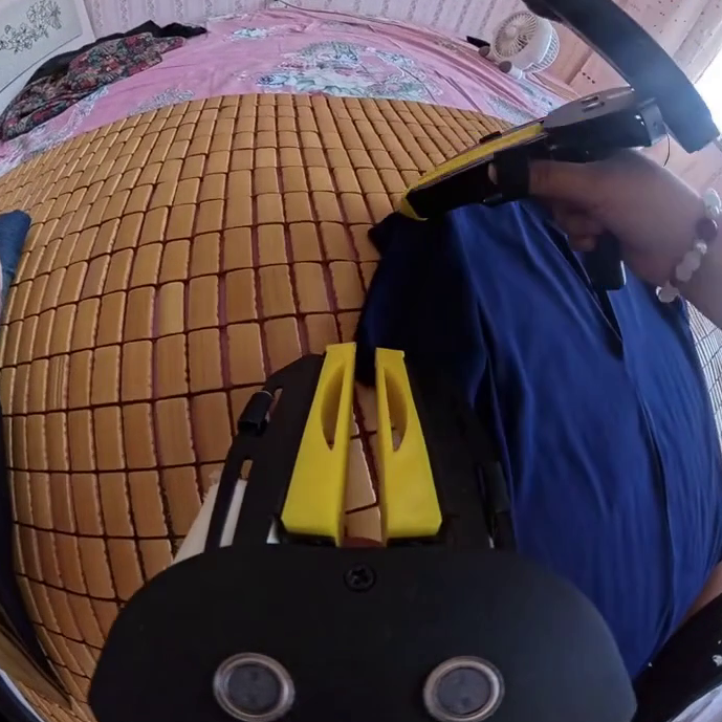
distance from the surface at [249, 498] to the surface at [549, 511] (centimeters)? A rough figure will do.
Just about 20 cm.
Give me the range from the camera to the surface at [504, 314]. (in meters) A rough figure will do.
About 0.21 m.
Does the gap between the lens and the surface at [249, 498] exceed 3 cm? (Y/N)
Y
